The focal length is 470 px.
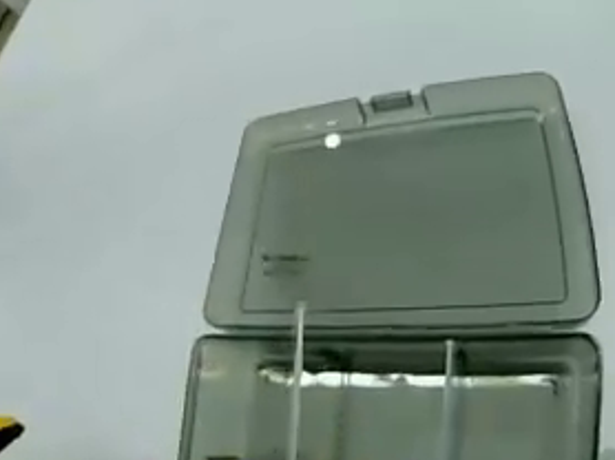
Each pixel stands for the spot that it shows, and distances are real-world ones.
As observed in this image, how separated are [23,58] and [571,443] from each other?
30.78 inches

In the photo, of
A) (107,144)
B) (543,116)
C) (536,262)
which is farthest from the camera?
(107,144)

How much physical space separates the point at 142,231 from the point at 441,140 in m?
0.202

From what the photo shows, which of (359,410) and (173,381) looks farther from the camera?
(173,381)

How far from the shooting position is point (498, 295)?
0.165m

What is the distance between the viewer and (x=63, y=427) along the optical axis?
27.1cm

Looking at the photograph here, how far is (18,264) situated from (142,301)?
0.183m

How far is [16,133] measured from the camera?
48.5cm

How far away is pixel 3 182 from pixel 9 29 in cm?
410.1

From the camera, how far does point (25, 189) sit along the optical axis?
414 mm

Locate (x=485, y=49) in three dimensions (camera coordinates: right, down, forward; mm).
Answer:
(103, -106, 244)

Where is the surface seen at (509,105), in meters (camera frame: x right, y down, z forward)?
(0.093, -0.059, 0.196)

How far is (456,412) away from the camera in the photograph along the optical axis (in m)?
0.178

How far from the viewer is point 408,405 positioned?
0.188 metres

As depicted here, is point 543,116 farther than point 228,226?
No

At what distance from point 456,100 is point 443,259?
0.257 feet

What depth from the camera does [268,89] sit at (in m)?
0.304

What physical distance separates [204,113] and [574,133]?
9.45 inches

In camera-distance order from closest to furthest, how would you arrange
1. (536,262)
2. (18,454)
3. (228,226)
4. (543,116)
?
(536,262) < (543,116) < (228,226) < (18,454)

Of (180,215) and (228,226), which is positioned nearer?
(228,226)

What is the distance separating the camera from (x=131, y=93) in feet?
1.257

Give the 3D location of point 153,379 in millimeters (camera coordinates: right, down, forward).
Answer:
(-90, 86, 253)

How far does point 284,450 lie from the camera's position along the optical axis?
0.662 feet
